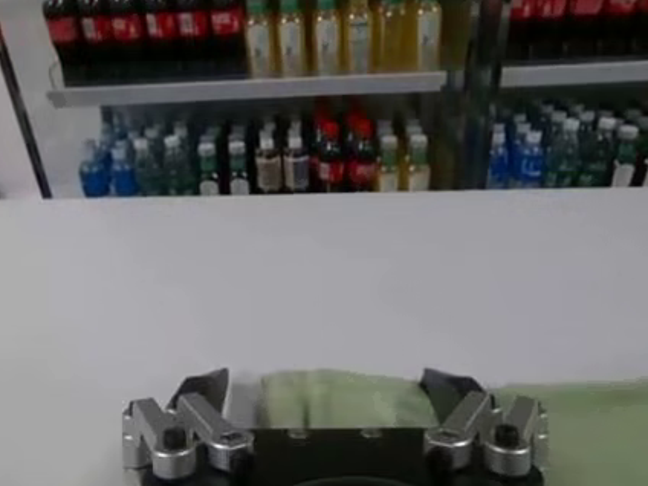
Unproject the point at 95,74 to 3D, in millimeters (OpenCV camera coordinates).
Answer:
(-512, -377, 1103)

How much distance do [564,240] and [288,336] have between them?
0.194 m

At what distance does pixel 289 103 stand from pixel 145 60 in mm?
391

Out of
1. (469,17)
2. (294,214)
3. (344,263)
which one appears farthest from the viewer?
(469,17)

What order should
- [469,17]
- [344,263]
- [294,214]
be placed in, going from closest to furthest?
[344,263] → [294,214] → [469,17]

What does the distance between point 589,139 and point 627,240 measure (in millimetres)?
994

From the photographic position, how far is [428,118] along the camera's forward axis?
1.225 meters

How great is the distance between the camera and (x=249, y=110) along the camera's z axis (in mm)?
1340

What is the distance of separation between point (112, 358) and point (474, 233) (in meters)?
0.234

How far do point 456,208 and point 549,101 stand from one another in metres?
1.138

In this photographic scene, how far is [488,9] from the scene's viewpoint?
96.0cm

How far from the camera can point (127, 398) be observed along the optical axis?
0.212 m

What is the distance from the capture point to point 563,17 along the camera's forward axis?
1.094 m

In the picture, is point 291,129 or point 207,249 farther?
point 291,129

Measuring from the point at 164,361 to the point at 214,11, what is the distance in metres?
0.995

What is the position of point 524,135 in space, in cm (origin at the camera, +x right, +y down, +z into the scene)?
(47.3, -25.3, 121.5)

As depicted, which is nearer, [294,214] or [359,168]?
[294,214]

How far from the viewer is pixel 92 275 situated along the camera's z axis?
0.978 feet

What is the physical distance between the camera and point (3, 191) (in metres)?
1.935

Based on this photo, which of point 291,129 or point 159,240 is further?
point 291,129

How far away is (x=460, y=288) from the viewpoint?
284 millimetres

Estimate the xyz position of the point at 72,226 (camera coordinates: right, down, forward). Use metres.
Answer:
(-0.184, -0.012, 0.356)

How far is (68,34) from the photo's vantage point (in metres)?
1.055
